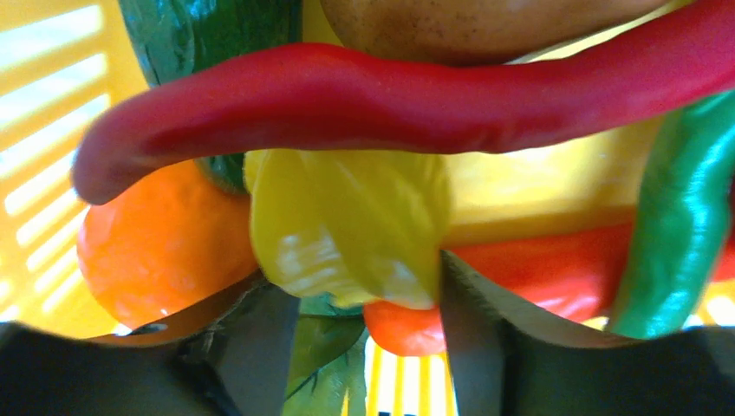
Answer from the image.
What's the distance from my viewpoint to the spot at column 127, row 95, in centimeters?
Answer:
13
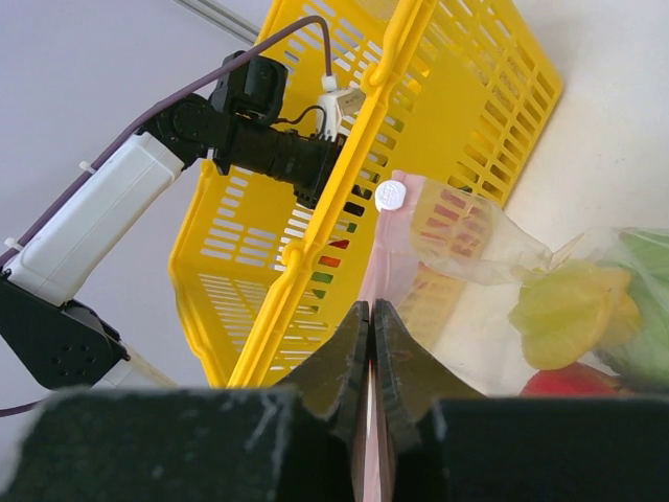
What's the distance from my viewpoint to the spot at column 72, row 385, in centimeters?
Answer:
44
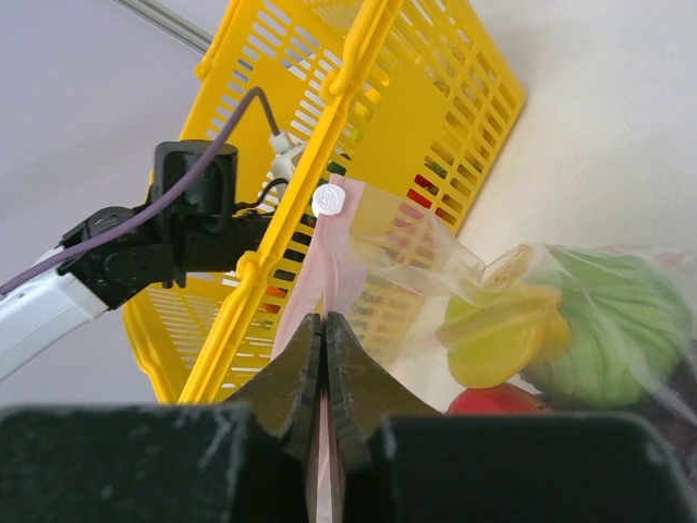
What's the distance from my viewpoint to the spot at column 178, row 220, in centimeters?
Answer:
39
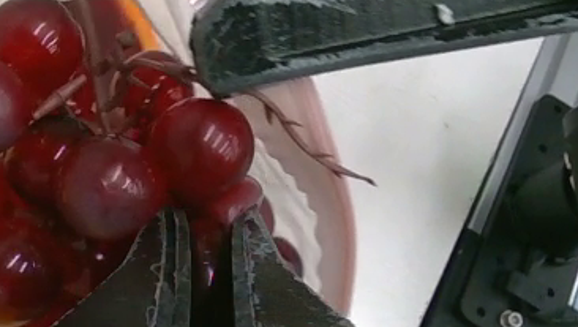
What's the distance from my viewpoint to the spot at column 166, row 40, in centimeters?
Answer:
15
